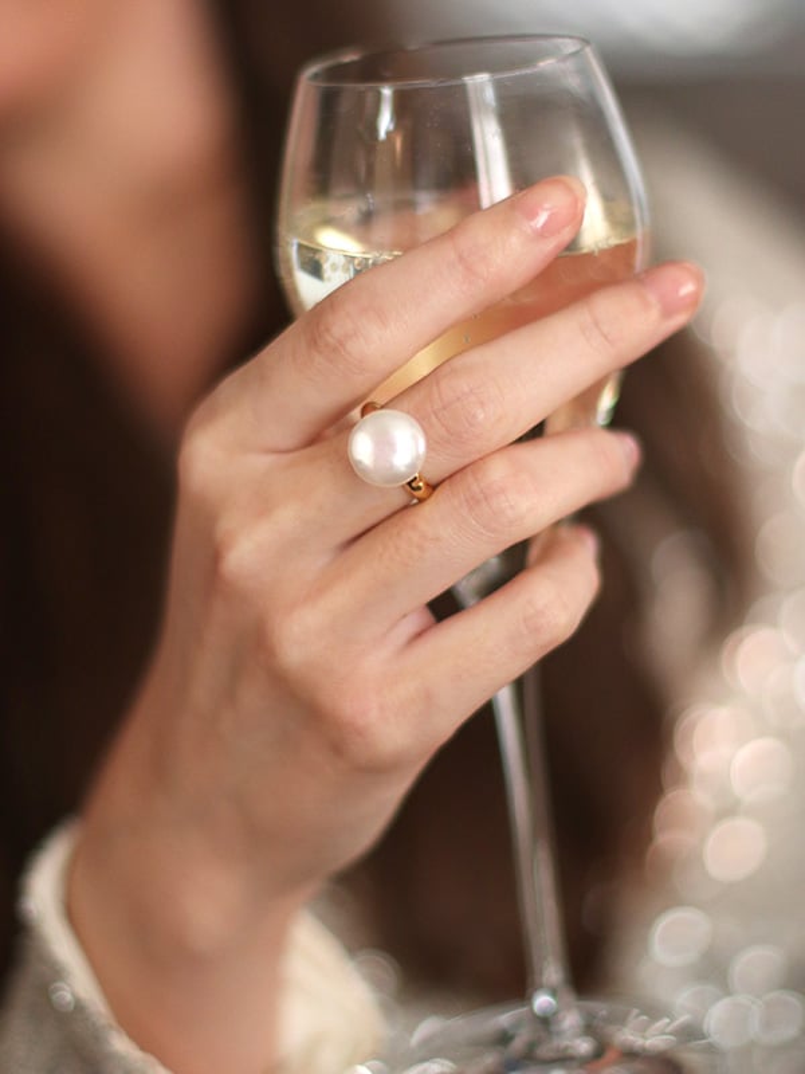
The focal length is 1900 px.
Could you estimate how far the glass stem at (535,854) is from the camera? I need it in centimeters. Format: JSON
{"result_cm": 40.8}

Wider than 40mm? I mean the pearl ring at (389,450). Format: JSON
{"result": false}

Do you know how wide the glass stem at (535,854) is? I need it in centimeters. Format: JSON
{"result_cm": 0.8}

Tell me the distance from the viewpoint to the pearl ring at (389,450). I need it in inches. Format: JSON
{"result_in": 12.8}

